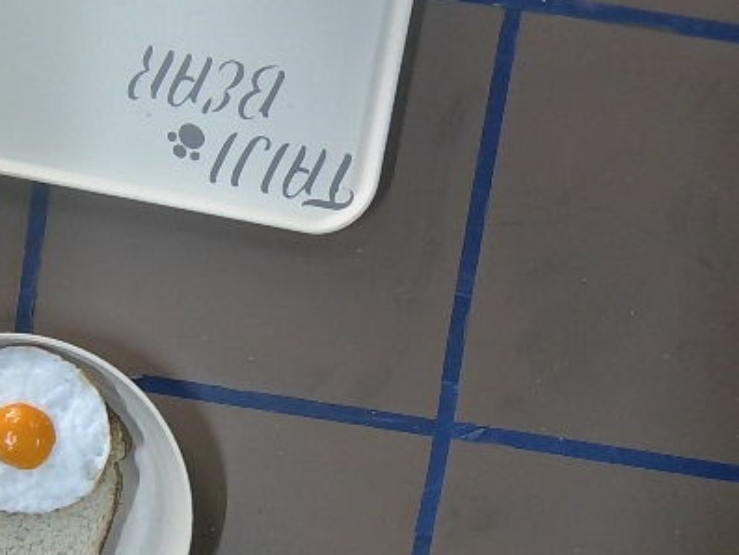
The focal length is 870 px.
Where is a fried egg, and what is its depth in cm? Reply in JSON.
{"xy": [25, 418], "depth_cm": 46.4}
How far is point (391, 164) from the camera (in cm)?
48.0
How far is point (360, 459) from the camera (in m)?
0.497
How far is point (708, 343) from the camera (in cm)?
48.6
